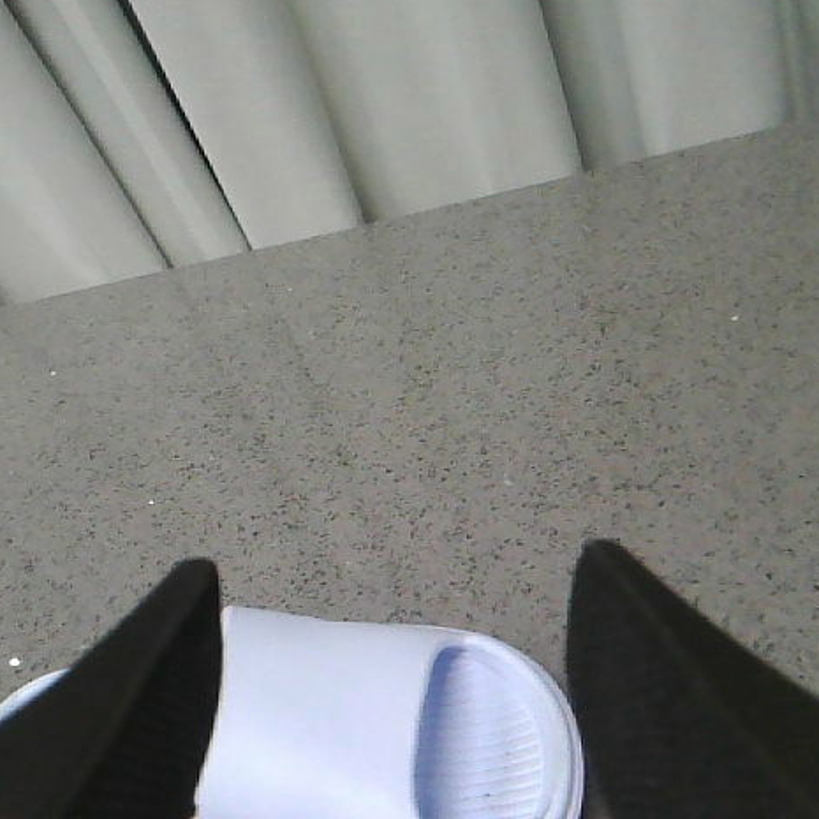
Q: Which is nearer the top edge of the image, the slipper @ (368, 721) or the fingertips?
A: The fingertips are closer to the top edge than the slipper @ (368, 721).
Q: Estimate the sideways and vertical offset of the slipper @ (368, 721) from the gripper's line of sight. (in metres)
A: To face the slipper @ (368, 721) head-on, the hand should translate 0.008 m to the left and 0.131 m down.
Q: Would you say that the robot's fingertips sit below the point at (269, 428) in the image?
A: Yes.
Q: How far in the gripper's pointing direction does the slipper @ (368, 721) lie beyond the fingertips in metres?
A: In the gripper's forward direction, the gap from the tips to the slipper @ (368, 721) measures 0.124 m.
